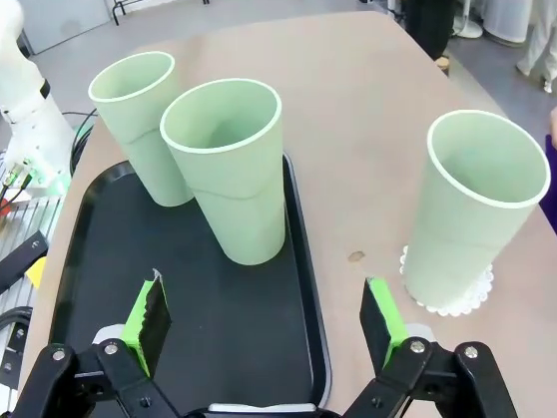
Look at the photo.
(1) Does a 3 centimetres opening suffice to grasp the tray cup @ (221, 129) across its width? Return JSON.
Solution: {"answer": false}
(2) What's the camera's distance to the black tray in cm? A rough figure will do. Return JSON.
Solution: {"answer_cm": 29}
(3) How much distance separates the camera from the coaster @ (476, 295) in cm? A rough figure will do. Return JSON.
Solution: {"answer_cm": 28}
